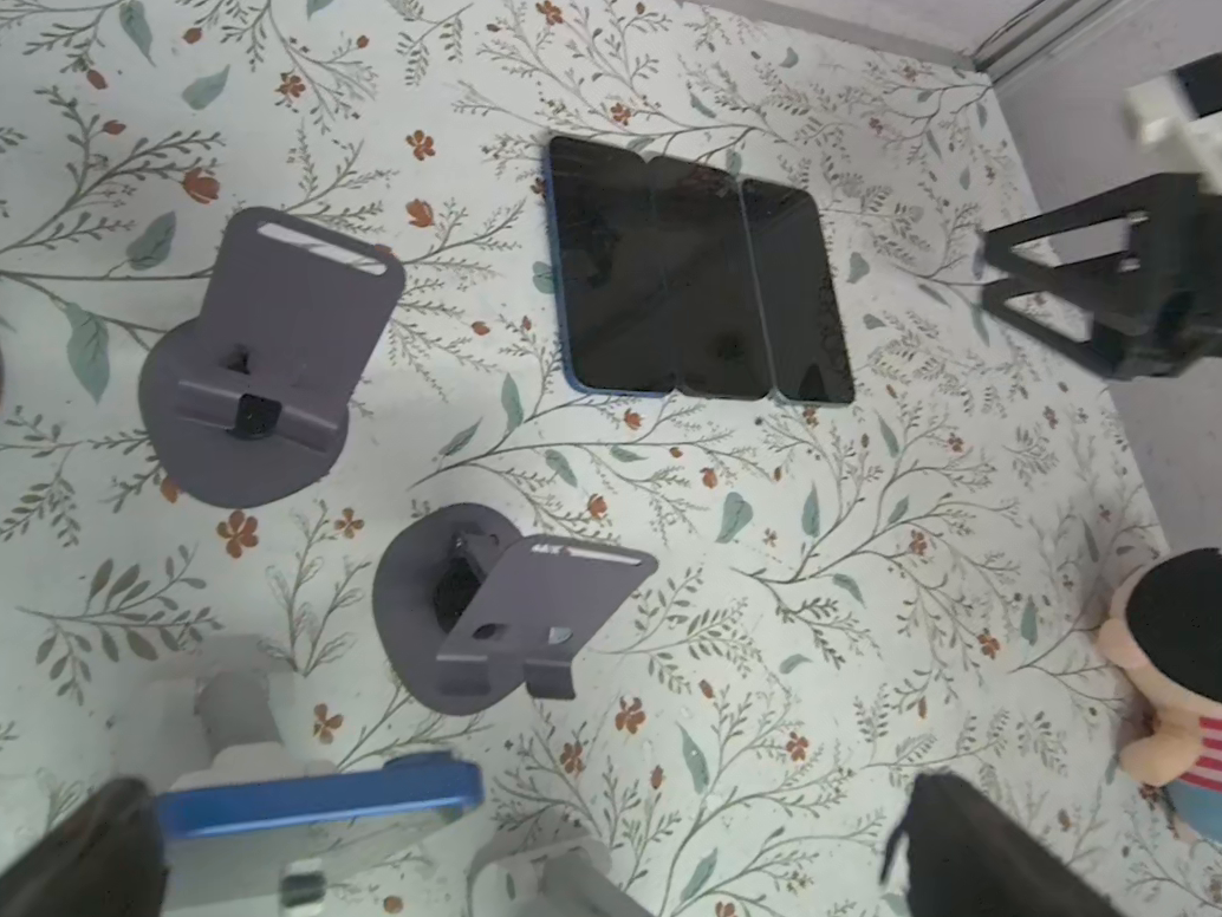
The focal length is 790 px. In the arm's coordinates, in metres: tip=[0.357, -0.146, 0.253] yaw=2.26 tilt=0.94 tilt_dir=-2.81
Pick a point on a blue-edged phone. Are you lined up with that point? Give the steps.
Blue-edged phone: pixel (317, 797)
Spot straight below the gripper: (368, 789)
Gap right in the picture ≈ -0.010 m
Gap up in the picture ≈ -0.001 m
Picture right, in the arm's axes = (cos(yaw), sin(yaw)) = (cos(2.26), sin(2.26)) = (-0.636, 0.772)
Picture up, in the arm's axes = (-sin(yaw), cos(yaw)) = (-0.772, -0.636)
Move = gap right * picture right + gap up * picture up = -0.010 * (-0.636, 0.772) + (-0.001) * (-0.772, -0.636) = (0.007, -0.007) m
Goal = tip + move = (0.357, -0.146) + (0.007, -0.007) = (0.364, -0.153) m
Distance to move = sqrt(0.007^2 + (-0.007)^2) = 0.010 m
Lined up (within 0.02 m)? 0.010 < 0.02, so yes
